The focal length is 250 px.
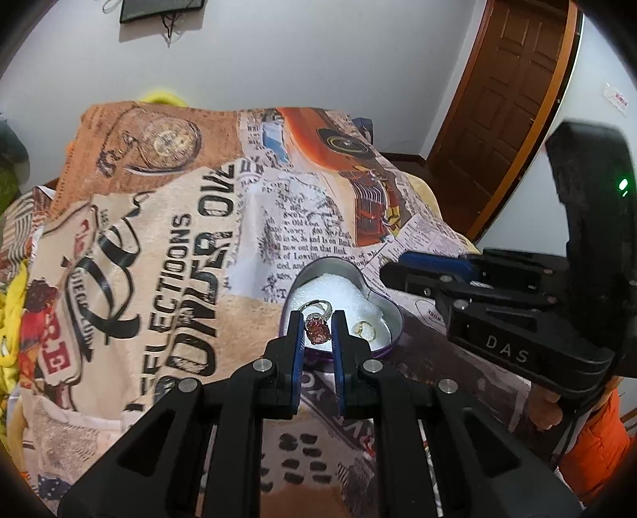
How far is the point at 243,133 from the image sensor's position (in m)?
0.54

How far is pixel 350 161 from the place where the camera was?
1.754 feet

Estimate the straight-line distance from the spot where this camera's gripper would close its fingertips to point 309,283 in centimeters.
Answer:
8.7

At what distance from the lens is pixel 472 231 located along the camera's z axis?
3.713ft

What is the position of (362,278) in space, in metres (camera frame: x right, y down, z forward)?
(0.039, 0.020, 0.217)

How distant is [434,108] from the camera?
1.63 metres

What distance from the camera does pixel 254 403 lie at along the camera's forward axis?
6.1 cm

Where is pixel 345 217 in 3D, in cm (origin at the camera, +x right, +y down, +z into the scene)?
(3.2, -4.8, 29.9)

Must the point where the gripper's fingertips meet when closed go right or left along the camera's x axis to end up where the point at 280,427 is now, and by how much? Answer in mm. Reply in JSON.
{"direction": "left", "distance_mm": 26}

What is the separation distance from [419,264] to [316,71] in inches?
55.48

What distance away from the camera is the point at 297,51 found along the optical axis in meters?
0.95

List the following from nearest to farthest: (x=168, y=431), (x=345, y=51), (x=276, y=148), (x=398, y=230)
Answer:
(x=168, y=431)
(x=398, y=230)
(x=276, y=148)
(x=345, y=51)

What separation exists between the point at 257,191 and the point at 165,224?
0.361 ft

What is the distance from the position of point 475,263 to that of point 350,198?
0.21 m

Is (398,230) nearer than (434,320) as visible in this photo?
No

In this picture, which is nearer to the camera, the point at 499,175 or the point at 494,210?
the point at 494,210

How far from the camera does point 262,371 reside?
0.246 ft

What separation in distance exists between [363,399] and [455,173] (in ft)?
6.97

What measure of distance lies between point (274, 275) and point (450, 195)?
6.592 feet

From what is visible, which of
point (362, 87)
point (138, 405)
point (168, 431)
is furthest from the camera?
point (362, 87)

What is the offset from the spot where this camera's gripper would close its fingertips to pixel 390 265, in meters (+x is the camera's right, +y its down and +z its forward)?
(0.046, -0.029, 0.021)

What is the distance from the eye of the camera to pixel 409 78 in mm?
1326

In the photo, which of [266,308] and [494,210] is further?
[494,210]

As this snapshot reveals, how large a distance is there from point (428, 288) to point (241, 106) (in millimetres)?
1353

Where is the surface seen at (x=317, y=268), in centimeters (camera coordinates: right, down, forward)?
(-0.2, 1.1, 22.2)

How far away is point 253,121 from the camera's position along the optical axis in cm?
59.2

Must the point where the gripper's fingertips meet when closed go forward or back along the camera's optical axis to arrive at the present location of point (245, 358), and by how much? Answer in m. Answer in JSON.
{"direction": "forward", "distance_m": 0.035}
